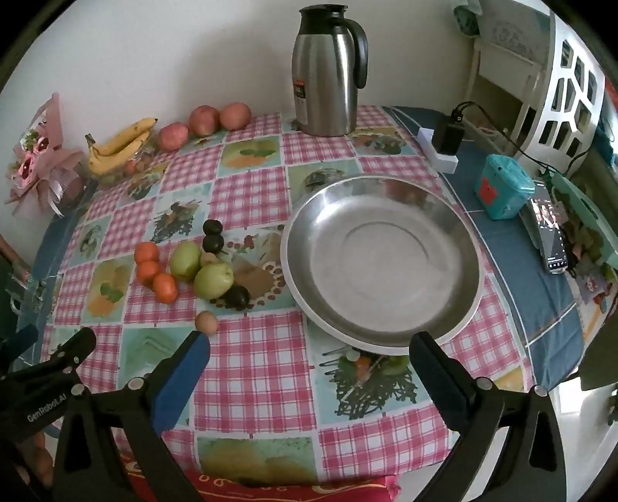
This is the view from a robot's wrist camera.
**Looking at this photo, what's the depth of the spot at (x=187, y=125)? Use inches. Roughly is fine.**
19 inches

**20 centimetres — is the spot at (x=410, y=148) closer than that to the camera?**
No

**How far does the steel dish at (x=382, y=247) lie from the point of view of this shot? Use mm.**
283 millimetres

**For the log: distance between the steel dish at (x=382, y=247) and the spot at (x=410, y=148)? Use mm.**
255 millimetres

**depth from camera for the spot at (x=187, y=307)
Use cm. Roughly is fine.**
26 centimetres

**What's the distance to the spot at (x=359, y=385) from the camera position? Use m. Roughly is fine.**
0.20 metres

